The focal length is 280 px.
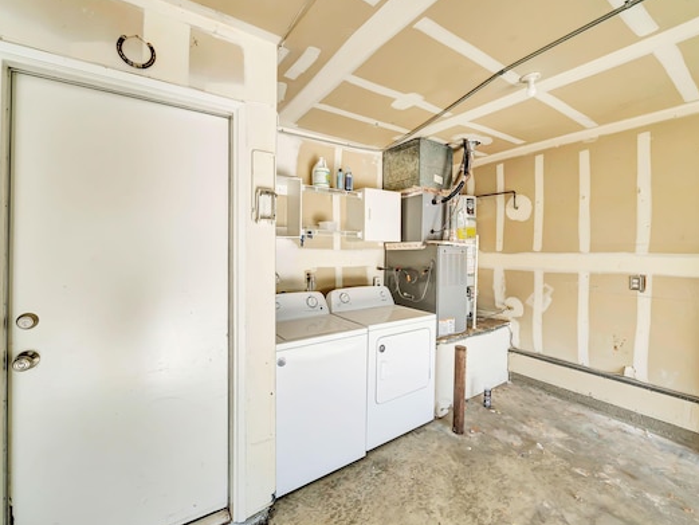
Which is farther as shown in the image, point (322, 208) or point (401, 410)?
point (322, 208)

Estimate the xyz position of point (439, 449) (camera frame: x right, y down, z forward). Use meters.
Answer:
(0.70, 1.43, 2.11)

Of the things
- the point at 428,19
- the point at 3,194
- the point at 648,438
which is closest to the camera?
the point at 3,194

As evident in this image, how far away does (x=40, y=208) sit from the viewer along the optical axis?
121 centimetres

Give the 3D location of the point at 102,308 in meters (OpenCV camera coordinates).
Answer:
(-1.09, 0.20, 1.30)

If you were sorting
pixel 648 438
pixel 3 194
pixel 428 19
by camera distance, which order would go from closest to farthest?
pixel 3 194
pixel 428 19
pixel 648 438

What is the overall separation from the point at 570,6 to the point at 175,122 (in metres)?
1.93

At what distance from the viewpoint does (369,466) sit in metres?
1.95

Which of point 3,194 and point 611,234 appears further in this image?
point 611,234

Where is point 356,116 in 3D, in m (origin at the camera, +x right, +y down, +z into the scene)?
(0.07, -1.24, 2.41)

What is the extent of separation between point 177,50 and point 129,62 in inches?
8.3

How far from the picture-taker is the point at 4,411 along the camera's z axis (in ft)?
3.78

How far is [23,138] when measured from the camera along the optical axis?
1.19 meters

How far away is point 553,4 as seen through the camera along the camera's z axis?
1262mm

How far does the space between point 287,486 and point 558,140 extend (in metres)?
3.77

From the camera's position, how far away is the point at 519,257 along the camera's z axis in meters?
3.17

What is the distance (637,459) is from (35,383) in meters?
3.59

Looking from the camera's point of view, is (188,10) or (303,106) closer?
(188,10)

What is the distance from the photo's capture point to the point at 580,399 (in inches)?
104

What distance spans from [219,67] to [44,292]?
126 cm

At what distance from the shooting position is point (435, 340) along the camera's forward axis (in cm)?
243

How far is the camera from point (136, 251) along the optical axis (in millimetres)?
1355

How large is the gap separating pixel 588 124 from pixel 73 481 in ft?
13.7
